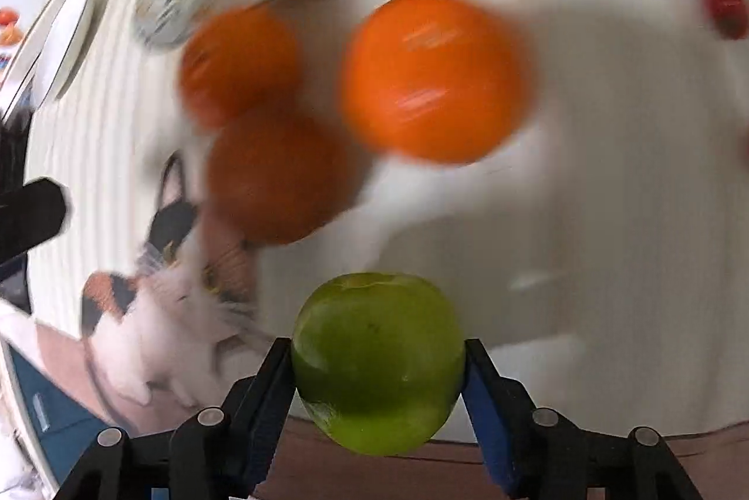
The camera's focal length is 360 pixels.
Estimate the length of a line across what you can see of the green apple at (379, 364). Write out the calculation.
Physical span ~ 5.0 cm
Edges: (293, 364), (464, 364)
Span in the image = 464 - 293 = 171 px
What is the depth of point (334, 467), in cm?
17.0
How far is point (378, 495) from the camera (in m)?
0.162
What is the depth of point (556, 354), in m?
0.130
